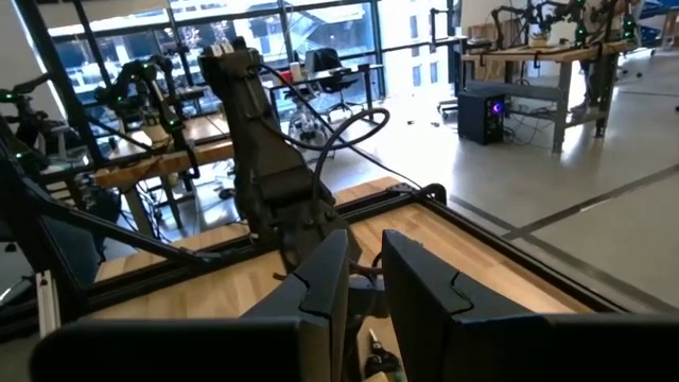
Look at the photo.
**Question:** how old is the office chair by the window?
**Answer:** can't tell from the photo

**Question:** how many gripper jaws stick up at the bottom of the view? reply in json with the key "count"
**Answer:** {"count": 2}

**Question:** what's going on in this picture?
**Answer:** a gripper's two dark jaws are in front of a wooden tabletop with a black robot arm on it, in a bright room with big windows and more robot arms on workbenches.

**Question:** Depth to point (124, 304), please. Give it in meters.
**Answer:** 0.6 meters

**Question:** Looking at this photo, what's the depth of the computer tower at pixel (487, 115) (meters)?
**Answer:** 3.4 meters

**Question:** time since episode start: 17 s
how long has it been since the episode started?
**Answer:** 17 s

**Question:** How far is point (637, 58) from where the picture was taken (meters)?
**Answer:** 5.3 meters

